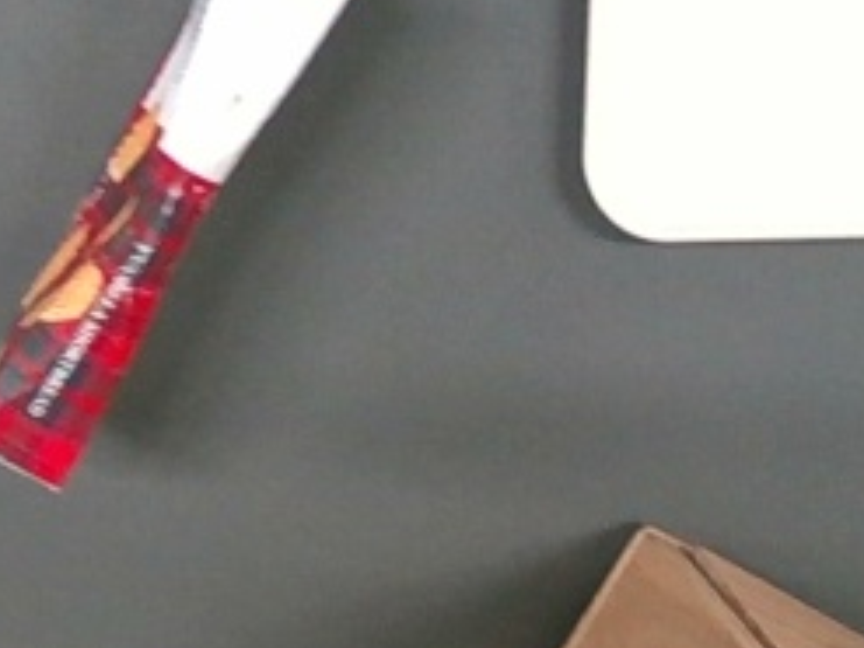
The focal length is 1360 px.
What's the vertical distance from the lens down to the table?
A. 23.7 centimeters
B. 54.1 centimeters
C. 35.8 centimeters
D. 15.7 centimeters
B.
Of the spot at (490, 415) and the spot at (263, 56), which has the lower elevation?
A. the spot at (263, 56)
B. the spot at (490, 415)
B.
